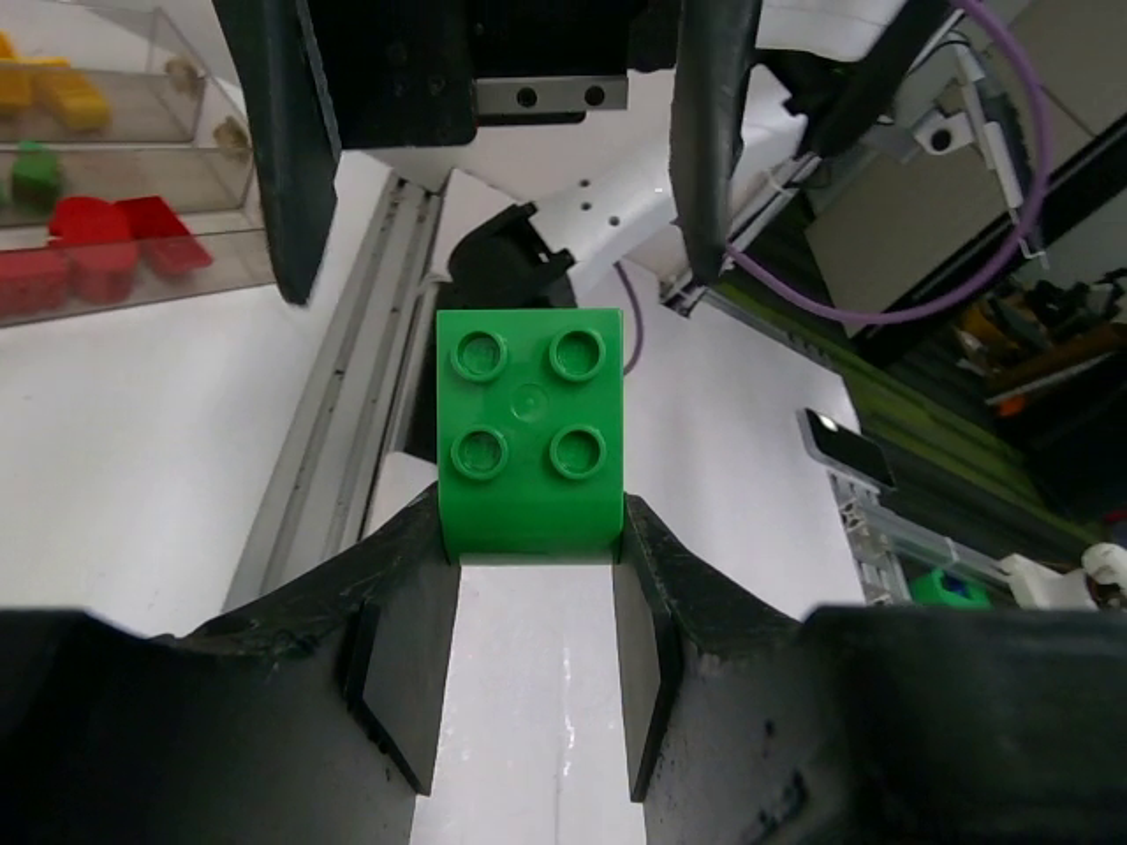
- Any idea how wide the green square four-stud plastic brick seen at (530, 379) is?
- 1.3 inches
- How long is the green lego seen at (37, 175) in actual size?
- 1.6 inches
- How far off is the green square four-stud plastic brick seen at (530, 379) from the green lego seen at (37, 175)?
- 18.5 inches
